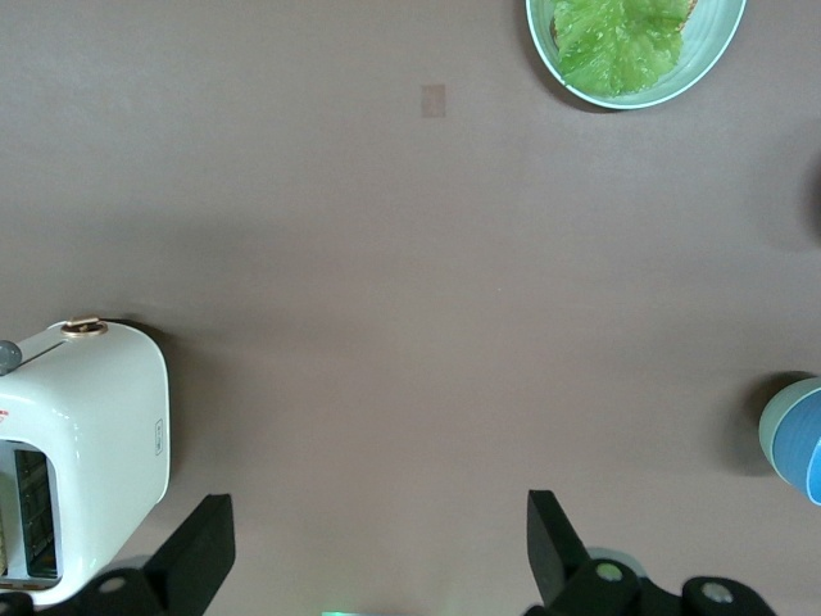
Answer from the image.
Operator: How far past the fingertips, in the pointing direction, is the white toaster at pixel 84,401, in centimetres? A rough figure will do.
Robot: It's 25 centimetres.
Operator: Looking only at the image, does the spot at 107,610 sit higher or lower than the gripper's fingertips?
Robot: The spot at 107,610 is lower in the image.
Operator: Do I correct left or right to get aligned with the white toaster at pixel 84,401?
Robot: For the white toaster at pixel 84,401, it's left.
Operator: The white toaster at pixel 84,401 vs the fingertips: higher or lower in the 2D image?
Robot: In the 2D image, the white toaster at pixel 84,401 appears higher than the fingertips.
